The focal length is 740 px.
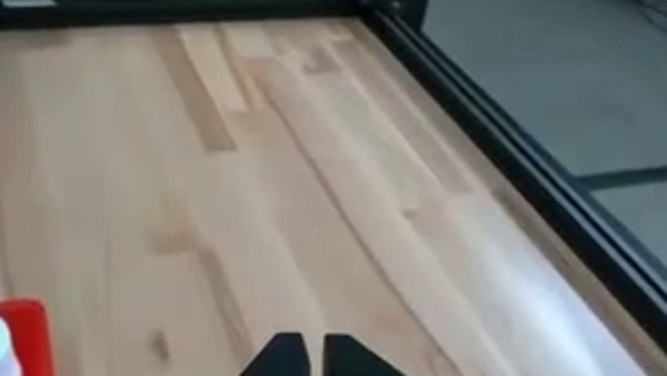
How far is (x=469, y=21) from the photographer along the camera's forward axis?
302.7cm

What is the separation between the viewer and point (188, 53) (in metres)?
0.630

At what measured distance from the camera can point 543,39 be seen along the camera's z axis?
2987mm

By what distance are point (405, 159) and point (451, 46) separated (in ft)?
7.670

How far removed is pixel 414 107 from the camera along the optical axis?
61.9 centimetres

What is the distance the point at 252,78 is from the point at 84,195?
0.205 metres

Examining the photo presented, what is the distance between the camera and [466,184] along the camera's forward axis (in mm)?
539

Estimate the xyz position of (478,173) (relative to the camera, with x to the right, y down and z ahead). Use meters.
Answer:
(0.104, -0.010, 0.555)

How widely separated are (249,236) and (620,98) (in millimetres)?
2468

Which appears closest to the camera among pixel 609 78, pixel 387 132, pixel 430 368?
pixel 430 368

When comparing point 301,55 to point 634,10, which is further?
point 634,10

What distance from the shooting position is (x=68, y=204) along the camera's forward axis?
0.448 m

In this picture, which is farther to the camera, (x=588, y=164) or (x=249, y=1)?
(x=588, y=164)

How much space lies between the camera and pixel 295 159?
52.9 cm

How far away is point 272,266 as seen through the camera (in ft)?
1.426

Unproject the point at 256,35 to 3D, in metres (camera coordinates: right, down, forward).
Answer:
(-0.072, -0.138, 0.678)

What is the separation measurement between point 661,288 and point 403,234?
0.156m

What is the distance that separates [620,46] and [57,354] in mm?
3021

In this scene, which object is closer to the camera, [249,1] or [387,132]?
[387,132]

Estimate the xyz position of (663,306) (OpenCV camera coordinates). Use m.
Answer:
(0.191, 0.070, 0.445)

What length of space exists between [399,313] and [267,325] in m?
0.077

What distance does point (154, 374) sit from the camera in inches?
14.00

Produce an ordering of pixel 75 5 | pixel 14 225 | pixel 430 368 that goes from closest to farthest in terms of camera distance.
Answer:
pixel 430 368
pixel 14 225
pixel 75 5
